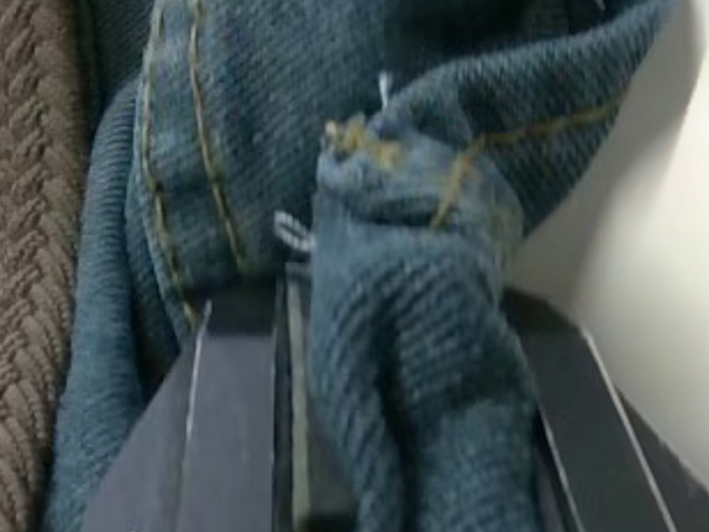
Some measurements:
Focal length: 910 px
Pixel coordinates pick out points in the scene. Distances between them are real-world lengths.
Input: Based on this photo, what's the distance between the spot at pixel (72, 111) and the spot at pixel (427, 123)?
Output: approx. 0.051 metres
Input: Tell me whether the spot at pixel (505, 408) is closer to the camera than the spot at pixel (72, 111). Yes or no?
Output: yes
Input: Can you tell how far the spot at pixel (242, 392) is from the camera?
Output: approx. 0.066 metres
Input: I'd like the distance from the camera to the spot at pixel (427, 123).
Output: approx. 0.079 metres
